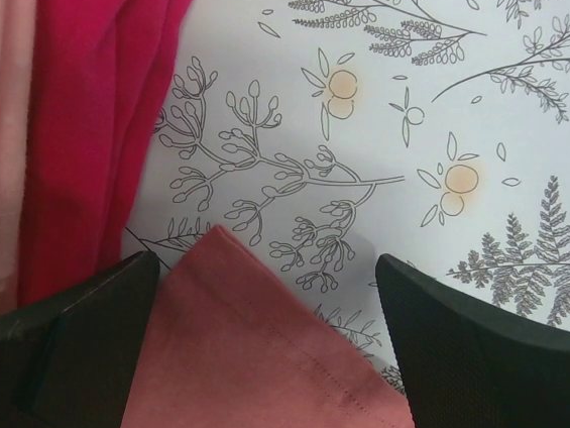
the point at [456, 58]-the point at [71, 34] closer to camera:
The point at [71, 34].
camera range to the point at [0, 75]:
92 millimeters.
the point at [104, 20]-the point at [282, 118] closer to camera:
The point at [104, 20].
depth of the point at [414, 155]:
150 millimeters.
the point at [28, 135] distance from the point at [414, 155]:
128 millimeters.
